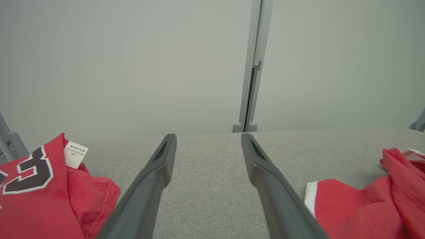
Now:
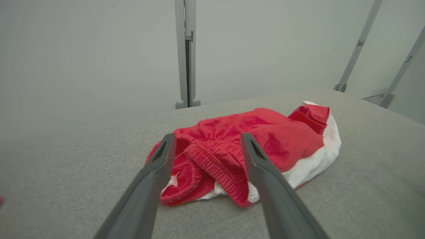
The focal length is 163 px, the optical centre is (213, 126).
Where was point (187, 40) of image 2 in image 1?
[253, 69]
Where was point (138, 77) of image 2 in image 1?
[206, 98]
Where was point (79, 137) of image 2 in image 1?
hidden
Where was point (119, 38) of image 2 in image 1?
[197, 65]
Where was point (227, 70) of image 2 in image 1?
[289, 98]
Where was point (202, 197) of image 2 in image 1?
hidden
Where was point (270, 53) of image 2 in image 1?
[337, 84]
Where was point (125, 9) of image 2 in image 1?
[206, 42]
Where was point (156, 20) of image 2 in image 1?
[230, 51]
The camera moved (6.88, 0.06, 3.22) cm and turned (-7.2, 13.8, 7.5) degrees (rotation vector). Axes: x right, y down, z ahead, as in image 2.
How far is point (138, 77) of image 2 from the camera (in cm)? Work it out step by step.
Match in image 1: (206, 98)
Lens distortion: small
With the camera's turn undone = (206, 98) rotated by (7.2, -13.8, -7.5) degrees = (159, 78)
Shift in x = 159 − 138 = 21 px
Pixels from centre = 159 − 213 = -54 px
Depth = (focal length × move right − pixels from centre × move ahead) / shift = (163 × 6.88 − (-54) × 3.22) / 21 = (1121.44 − (-173.88)) / 21 = 1295.32 / 21 = 61.7 cm
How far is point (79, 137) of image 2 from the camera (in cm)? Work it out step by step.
Match in image 1: hidden, so can't triangulate
Depth by eye ≈ 28.7 cm
